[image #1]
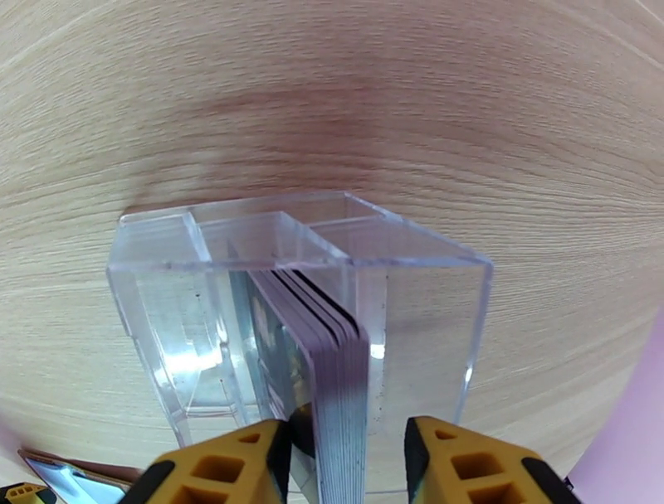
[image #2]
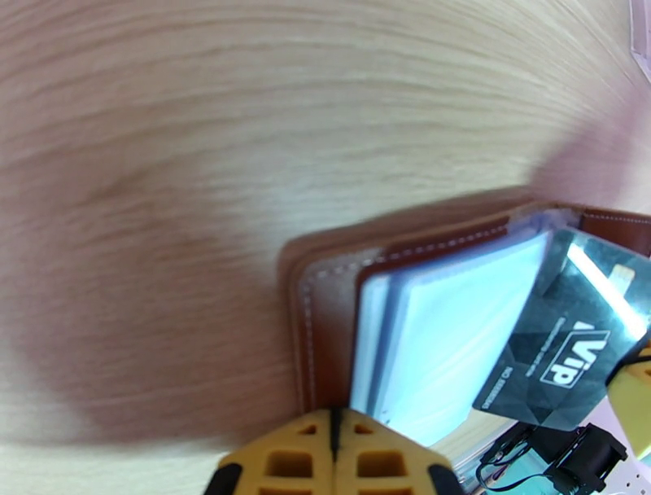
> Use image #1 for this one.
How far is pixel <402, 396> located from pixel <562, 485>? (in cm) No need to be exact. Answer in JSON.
{"estimate_cm": 13}
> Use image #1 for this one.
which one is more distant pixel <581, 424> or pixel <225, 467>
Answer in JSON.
{"estimate": "pixel <581, 424>"}
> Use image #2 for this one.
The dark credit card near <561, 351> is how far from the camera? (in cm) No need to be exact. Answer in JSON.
{"estimate_cm": 9}
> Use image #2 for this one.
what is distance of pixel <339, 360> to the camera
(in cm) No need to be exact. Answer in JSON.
{"estimate_cm": 7}
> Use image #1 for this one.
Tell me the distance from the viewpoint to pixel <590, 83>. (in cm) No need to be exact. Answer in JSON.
{"estimate_cm": 13}
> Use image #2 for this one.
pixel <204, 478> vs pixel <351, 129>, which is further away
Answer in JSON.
{"estimate": "pixel <204, 478>"}
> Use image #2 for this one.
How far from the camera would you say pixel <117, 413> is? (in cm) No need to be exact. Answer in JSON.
{"estimate_cm": 6}
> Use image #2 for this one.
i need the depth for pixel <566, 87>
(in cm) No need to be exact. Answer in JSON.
{"estimate_cm": 7}
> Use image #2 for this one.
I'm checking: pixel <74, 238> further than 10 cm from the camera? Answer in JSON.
{"estimate": false}
